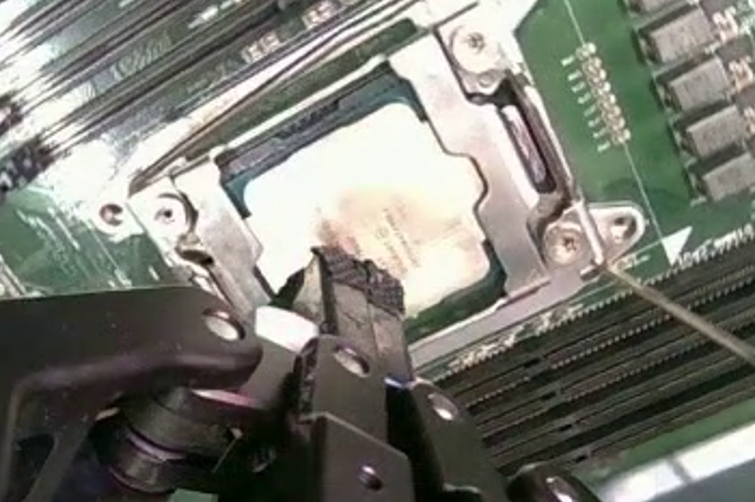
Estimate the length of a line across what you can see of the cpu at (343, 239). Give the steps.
Actual size ≈ 4.8 cm
Opposite edges: (267, 277), (478, 172)
Size in pixels = √((478 - 267)² + (277 - 172)²) = 236 px
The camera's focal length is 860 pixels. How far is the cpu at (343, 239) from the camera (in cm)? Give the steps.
Depth = focal length · actual size / size in pixels = 860 · 4.8 / 236 = 17.5 cm
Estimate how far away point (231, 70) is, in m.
0.168
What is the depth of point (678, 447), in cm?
20.9
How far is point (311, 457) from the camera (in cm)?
9.2
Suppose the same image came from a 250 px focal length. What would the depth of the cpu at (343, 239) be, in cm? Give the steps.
Depth = focal length · actual size / size in pixels = 250 · 4.8 / 236 = 5.1 cm
